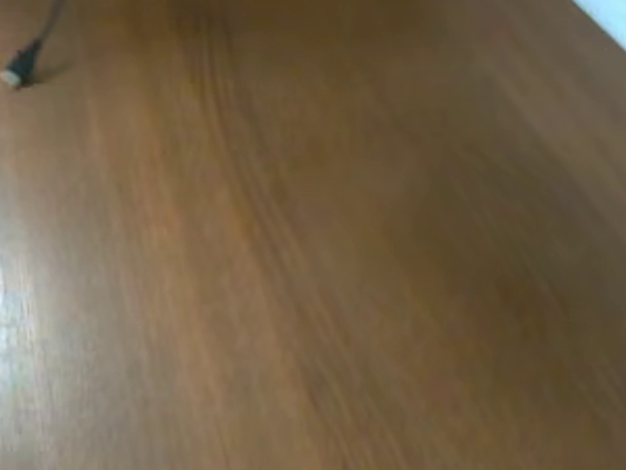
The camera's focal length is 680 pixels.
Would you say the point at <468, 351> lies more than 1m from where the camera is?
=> no
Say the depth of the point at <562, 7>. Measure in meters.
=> approx. 0.747m
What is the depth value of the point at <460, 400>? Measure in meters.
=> approx. 0.436m
